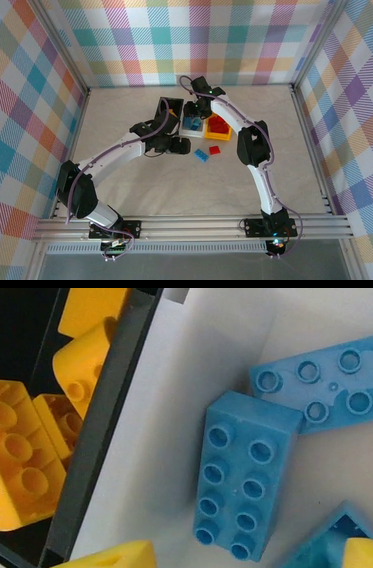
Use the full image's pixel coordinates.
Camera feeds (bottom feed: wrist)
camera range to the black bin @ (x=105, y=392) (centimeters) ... 11
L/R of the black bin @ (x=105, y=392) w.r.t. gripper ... left
